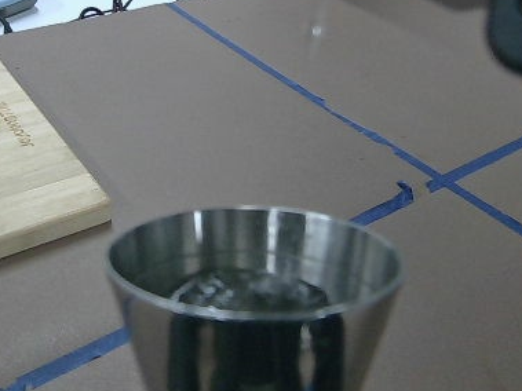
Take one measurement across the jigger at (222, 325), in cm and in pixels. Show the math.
Real size ≈ 4.2 cm
Endpoints: (124, 325), (386, 325)
Size in pixels = 386 - 124 = 262 px
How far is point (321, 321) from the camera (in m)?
0.092
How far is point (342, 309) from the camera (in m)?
0.094
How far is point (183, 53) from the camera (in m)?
0.653
